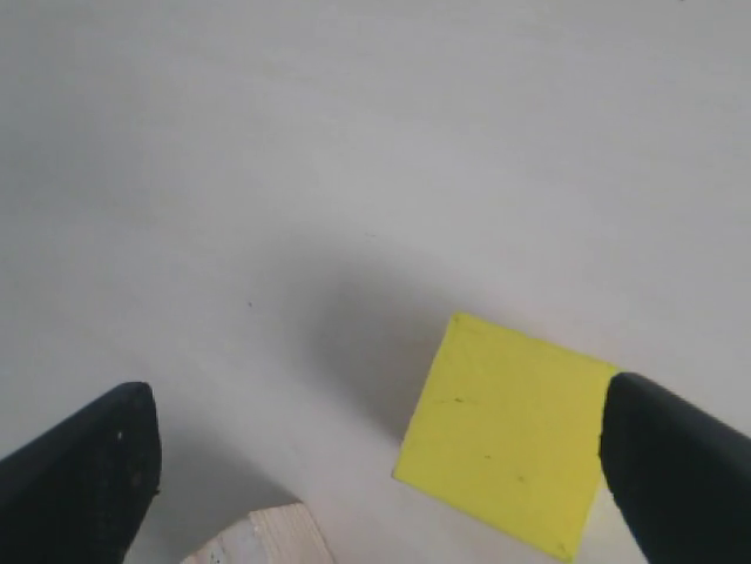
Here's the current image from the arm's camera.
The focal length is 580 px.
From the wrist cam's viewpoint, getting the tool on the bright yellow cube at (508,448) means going down.
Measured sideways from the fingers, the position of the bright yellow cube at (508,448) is 41mm to the right.
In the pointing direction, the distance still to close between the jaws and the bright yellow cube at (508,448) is 49mm.
